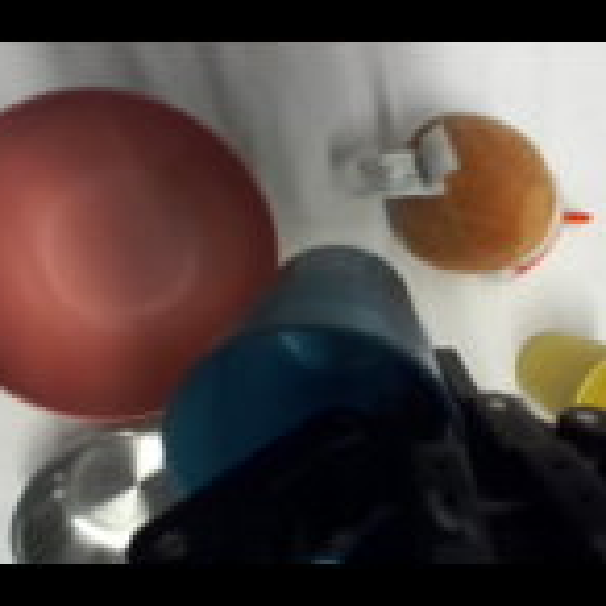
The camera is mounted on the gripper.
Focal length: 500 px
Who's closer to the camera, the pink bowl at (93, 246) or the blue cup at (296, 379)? The blue cup
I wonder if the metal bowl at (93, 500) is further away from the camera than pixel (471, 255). Yes
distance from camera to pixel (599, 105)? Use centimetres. 37.2 cm
